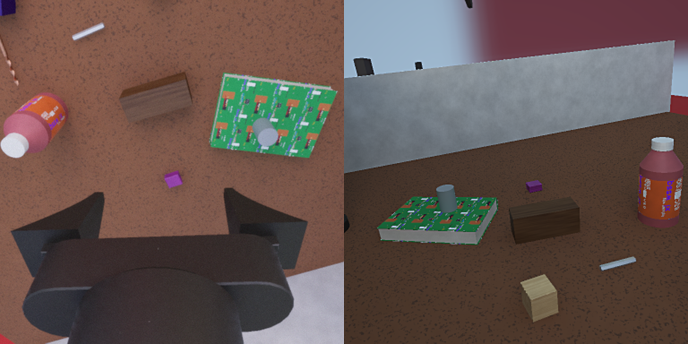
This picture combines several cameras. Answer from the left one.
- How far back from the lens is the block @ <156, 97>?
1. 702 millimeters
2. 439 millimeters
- 2
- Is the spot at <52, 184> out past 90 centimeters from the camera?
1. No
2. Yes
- 1
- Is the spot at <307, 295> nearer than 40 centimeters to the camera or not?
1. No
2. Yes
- 1
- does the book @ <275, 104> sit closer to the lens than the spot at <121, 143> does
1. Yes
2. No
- 1
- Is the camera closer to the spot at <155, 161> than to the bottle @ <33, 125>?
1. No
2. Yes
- 1
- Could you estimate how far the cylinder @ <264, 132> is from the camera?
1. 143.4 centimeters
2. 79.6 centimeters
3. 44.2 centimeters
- 3
